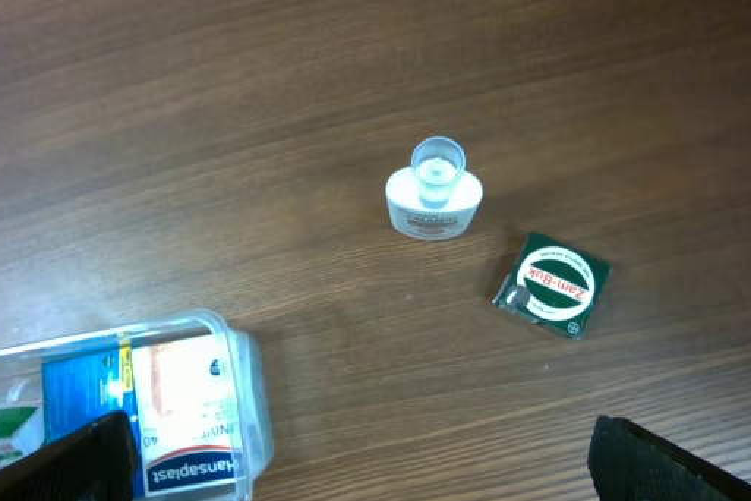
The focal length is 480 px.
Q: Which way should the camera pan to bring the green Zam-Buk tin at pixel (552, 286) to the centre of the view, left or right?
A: right
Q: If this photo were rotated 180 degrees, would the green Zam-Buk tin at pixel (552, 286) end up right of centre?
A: no
